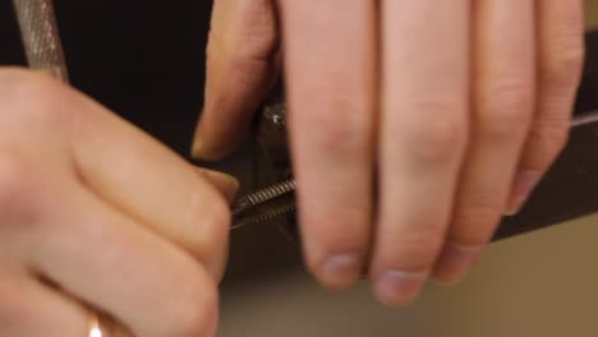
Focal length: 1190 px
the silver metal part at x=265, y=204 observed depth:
28.1 cm
